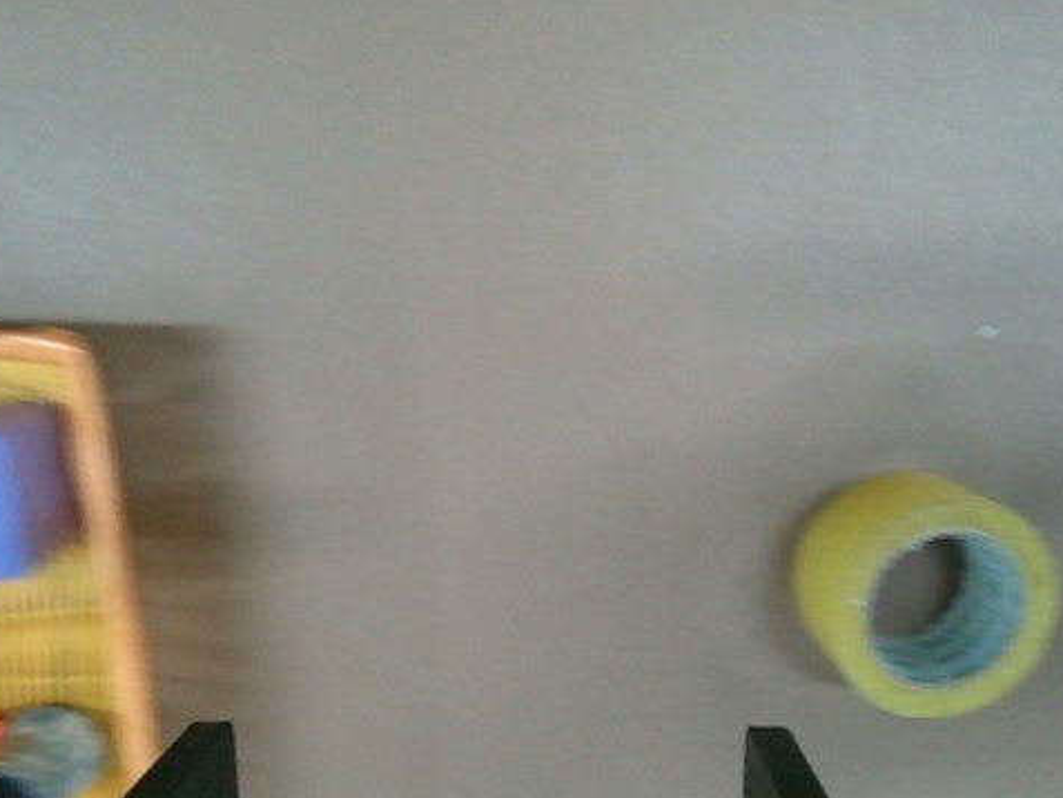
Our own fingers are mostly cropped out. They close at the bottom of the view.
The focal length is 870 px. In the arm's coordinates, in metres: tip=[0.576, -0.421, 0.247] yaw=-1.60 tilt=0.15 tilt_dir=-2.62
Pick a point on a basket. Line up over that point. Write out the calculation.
Basket: pixel (50, 636)
Where the gripper would land: (479, 467)
Offset right in the picture ≈ -0.206 m
Offset up in the picture ≈ -0.074 m
Picture right, in the arm's axes = (cos(yaw), sin(yaw)) = (cos(-1.60), sin(-1.60)) = (-0.029, -1.000)
Picture up, in the arm's axes = (-sin(yaw), cos(yaw)) = (1.000, -0.029)
Move = offset right * picture right + offset up * picture up = -0.206 * (-0.029, -1.000) + (-0.074) * (1.000, -0.029) = (-0.068, 0.208) m
Goal = tip + move = (0.576, -0.421) + (-0.068, 0.208) = (0.508, -0.213) m
Distance to move = sqrt((-0.068)^2 + 0.208^2) = 0.219 m
Lined up before the move (within 0.02 m)? 0.219 >= 0.02, so no
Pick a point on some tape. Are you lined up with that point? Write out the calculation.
Tape: pixel (946, 669)
Where the gripper would land: (479, 467)
Offset right in the picture ≈ 0.221 m
Offset up in the picture ≈ -0.100 m
Picture right, in the arm's axes = (cos(yaw), sin(yaw)) = (cos(-1.60), sin(-1.60)) = (-0.029, -1.000)
Picture up, in the arm's axes = (-sin(yaw), cos(yaw)) = (1.000, -0.029)
Move = offset right * picture right + offset up * picture up = 0.221 * (-0.029, -1.000) + (-0.100) * (1.000, -0.029) = (-0.106, -0.218) m
Goal = tip + move = (0.576, -0.421) + (-0.106, -0.218) = (0.470, -0.639) m
Distance to move = sqrt((-0.106)^2 + (-0.218)^2) = 0.242 m
Lined up (within 0.02 m)? 0.242 >= 0.02, so no
